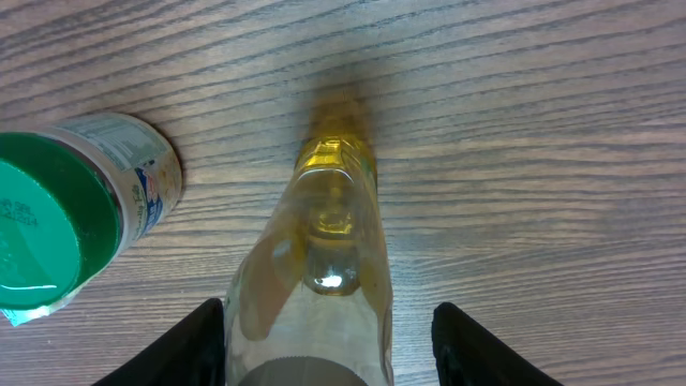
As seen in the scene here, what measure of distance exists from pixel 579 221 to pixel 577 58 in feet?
0.305

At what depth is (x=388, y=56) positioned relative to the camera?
176mm

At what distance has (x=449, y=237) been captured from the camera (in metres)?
0.211

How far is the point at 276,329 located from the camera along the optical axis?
7.2cm

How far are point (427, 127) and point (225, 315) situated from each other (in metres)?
0.143

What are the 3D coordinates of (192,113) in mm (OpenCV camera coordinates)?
(-81, -43, 190)

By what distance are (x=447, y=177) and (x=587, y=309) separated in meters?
0.135

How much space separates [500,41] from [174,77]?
0.553 feet

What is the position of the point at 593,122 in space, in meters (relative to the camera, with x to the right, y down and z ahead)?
(0.135, -0.037, 0.184)

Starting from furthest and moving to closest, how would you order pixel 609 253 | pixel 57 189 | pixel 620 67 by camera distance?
1. pixel 609 253
2. pixel 620 67
3. pixel 57 189

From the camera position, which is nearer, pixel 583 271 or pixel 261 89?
pixel 261 89

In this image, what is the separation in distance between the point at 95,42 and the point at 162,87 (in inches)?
1.52

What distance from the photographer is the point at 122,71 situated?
0.601 ft

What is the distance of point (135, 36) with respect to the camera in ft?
0.580

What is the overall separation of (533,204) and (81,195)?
221mm

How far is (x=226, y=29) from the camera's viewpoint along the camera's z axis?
0.174m

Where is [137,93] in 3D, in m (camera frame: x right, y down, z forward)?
(-0.109, -0.053, 0.187)

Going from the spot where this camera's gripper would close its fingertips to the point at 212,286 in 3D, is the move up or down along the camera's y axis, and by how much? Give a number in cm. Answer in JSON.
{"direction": "down", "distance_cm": 2.8}

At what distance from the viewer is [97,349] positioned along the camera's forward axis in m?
0.254

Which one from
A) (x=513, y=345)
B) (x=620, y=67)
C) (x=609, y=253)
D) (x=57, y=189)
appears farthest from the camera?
(x=513, y=345)

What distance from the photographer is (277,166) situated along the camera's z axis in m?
0.199

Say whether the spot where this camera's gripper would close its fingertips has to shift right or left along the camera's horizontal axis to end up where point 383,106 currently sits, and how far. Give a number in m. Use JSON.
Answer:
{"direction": "right", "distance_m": 0.023}

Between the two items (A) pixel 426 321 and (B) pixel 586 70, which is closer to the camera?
(B) pixel 586 70

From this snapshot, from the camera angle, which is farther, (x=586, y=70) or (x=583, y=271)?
(x=583, y=271)

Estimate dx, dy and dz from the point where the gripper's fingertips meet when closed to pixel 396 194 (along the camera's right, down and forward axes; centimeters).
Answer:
(3.3, -3.3, 10.7)

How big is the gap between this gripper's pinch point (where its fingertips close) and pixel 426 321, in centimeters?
16.0

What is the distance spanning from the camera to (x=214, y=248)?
220mm
